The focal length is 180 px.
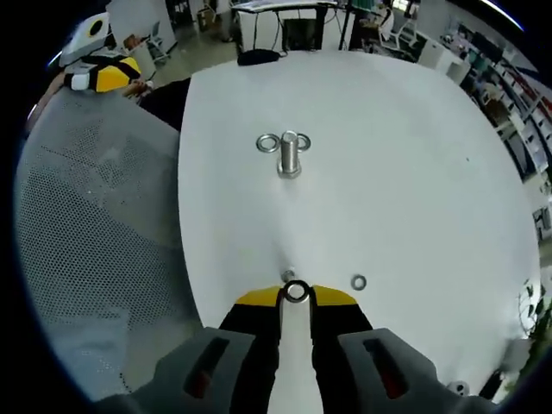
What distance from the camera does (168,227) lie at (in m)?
0.234

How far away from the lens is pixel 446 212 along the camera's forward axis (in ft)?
0.737

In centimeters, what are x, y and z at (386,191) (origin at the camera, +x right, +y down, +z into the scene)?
(14.0, -2.3, 23.6)

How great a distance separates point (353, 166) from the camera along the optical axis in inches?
9.78

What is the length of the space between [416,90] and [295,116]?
417 mm

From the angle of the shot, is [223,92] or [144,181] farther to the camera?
[223,92]

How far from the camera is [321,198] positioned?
230mm

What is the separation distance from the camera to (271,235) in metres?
0.213

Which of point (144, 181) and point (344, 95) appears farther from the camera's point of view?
point (344, 95)

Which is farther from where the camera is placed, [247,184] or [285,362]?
[247,184]

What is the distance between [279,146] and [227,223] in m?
0.134

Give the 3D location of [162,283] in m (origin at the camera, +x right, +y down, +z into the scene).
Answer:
(-0.170, 0.103, 0.186)

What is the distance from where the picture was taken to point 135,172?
0.201m

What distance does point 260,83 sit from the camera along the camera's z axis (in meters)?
0.328

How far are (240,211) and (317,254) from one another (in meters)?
0.108

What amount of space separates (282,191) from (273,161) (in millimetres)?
49

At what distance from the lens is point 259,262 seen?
0.202 m
